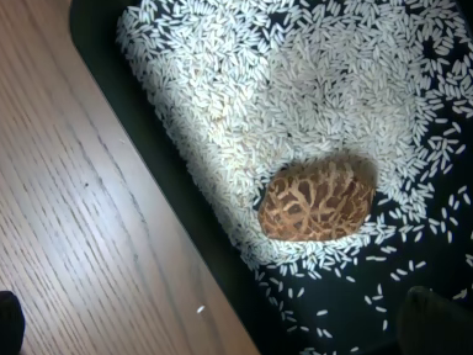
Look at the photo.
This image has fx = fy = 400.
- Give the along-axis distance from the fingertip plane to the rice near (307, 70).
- Roughly 14.7 centimeters.
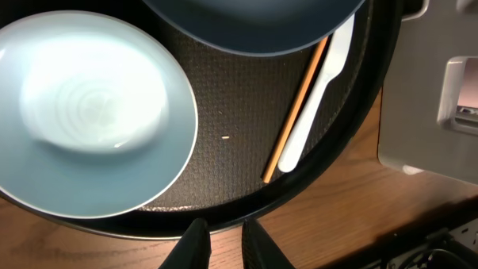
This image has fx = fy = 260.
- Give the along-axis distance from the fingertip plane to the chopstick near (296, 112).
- Roughly 15.4 centimeters.
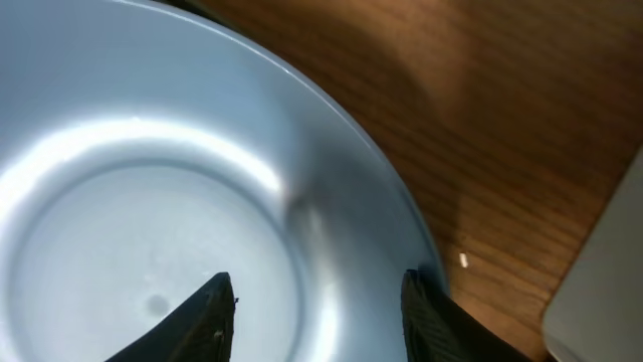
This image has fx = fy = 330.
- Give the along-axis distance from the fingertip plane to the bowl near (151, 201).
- Roughly 3.5 centimeters.
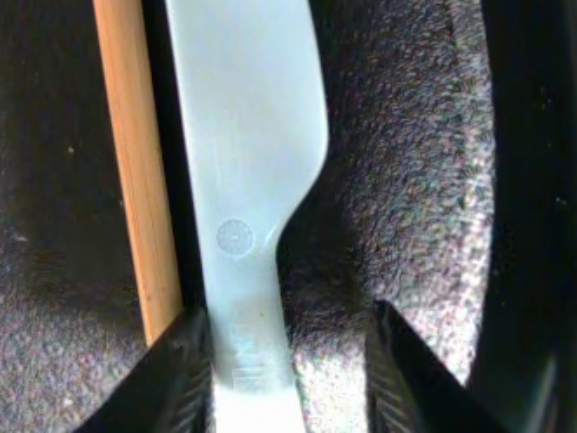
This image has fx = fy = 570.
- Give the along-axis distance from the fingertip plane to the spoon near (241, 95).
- Roughly 1.4 centimeters.
